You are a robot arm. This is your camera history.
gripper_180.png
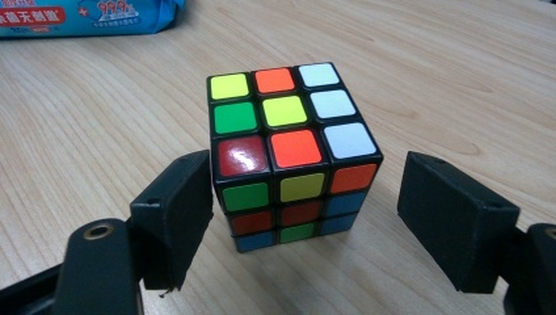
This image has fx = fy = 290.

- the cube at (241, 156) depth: 7.7 cm
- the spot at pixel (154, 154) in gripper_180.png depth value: 16.5 cm
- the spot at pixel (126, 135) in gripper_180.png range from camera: 17.5 cm
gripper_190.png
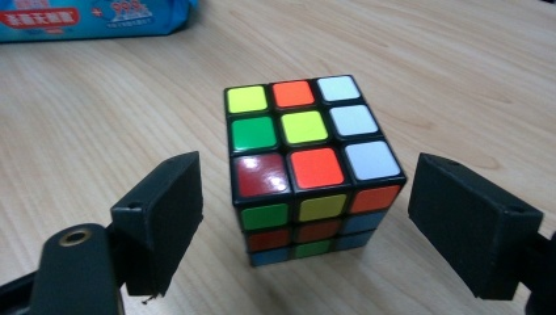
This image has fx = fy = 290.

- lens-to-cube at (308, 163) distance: 8.9 cm
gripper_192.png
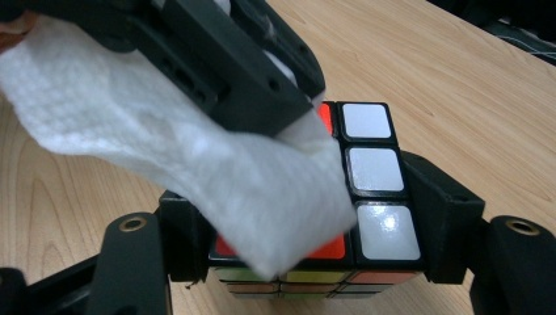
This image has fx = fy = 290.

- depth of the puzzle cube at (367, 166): 8.5 cm
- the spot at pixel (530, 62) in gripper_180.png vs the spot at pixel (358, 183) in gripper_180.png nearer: The spot at pixel (358, 183) in gripper_180.png
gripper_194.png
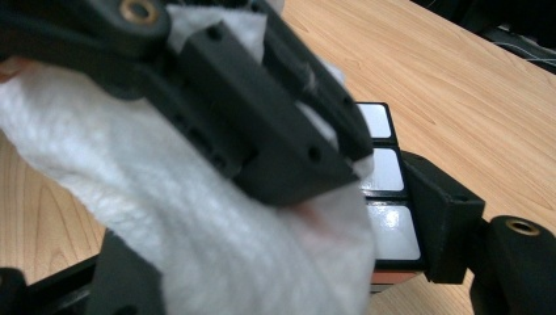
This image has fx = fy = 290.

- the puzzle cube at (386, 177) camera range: 9.6 cm
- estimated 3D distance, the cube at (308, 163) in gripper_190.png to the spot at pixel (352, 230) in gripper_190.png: 4.1 cm
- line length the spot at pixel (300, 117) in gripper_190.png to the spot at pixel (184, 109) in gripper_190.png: 11.6 cm
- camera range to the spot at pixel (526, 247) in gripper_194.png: 6.8 cm
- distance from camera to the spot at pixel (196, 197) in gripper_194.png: 5.0 cm
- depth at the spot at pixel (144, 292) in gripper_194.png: 5.0 cm
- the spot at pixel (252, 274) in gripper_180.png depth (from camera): 12.3 cm
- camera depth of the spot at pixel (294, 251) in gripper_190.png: 12.0 cm
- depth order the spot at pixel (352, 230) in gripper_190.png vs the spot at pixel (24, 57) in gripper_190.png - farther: The spot at pixel (24, 57) in gripper_190.png
